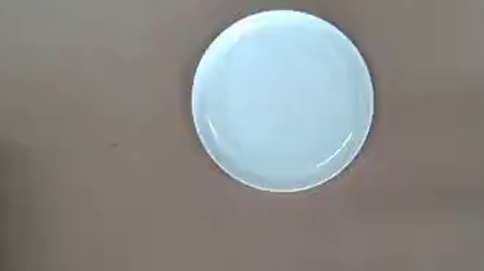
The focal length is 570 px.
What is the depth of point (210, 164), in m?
0.61
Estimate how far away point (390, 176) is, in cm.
61.9
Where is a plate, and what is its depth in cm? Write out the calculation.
Location: (282, 85)
Opposite edges: (192, 101), (373, 101)
Apparent size = 373 - 192 = 181 px
Real size ≈ 18.3 cm
Depth = focal length × real size / apparent size = 570 × 18.3 / 181 = 57.6 cm
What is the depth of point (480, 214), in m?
0.63
